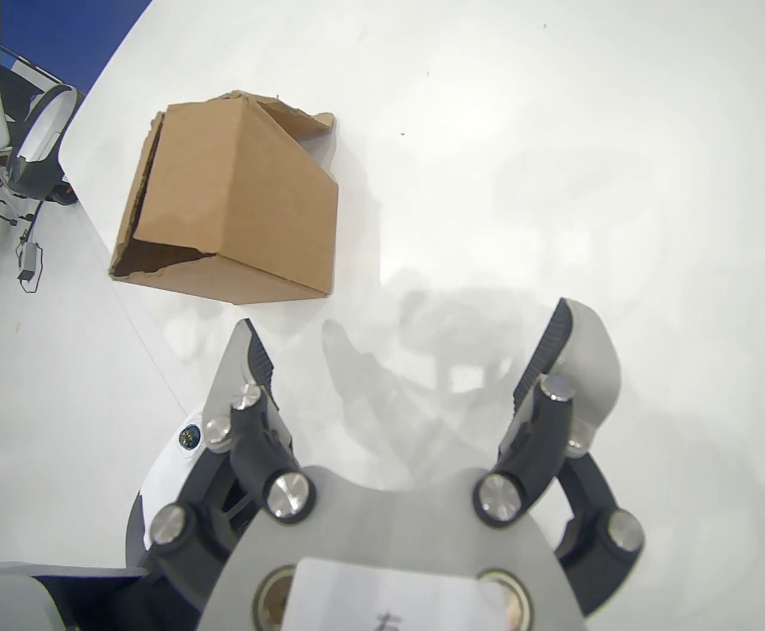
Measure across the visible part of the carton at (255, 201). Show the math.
True span ≈ 10.6 cm
Endpoints: (134, 177), (336, 218)
Span in pixels = √((336 − 134)² + (218 − 177)²) = 206 px
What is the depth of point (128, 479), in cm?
104.4
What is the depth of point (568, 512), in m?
0.128
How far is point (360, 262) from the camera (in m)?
0.181
